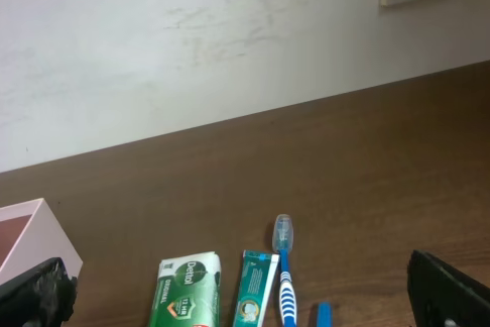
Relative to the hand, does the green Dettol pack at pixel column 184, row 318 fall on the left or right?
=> left
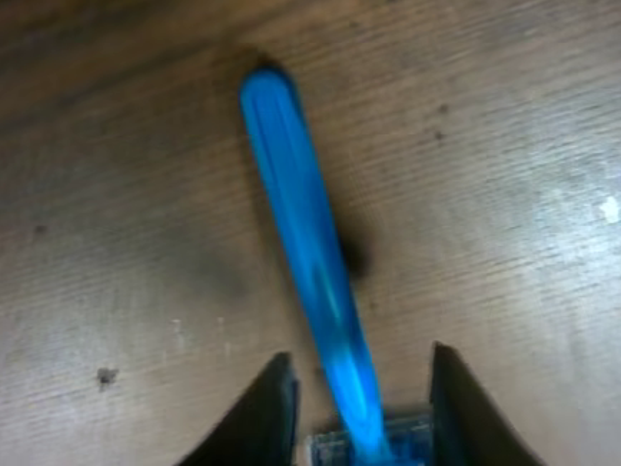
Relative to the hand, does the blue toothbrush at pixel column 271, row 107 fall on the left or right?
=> left
